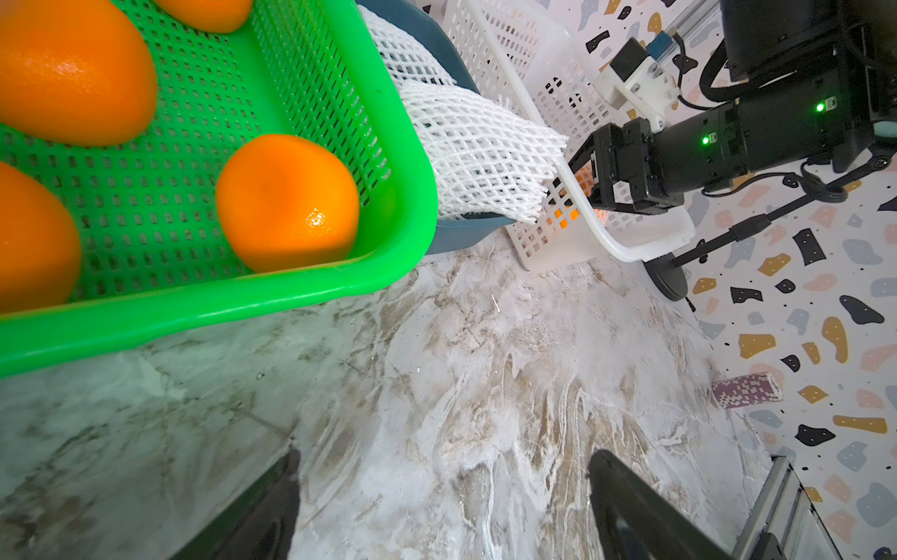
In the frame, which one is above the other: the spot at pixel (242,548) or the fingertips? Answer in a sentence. The fingertips appear above the spot at pixel (242,548) in the frame.
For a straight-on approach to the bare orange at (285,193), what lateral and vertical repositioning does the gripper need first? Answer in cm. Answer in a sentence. You point straight at the bare orange at (285,193) after moving 7.6 centimeters left and 5.9 centimeters up.
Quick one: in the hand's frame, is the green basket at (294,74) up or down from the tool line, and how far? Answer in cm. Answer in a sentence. For the arm to point straight at the green basket at (294,74), its up/down shift in the gripper's frame is 11.5 centimeters up.
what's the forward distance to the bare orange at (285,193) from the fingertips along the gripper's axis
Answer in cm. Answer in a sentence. In the pointing direction, the distance still to close between the jaws and the bare orange at (285,193) is 9.3 centimeters.
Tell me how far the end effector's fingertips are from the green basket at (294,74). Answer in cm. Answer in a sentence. Measured from the fingertips, the green basket is 25.4 centimeters away.
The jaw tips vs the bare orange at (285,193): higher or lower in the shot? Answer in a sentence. The jaw tips are lower in the shot.
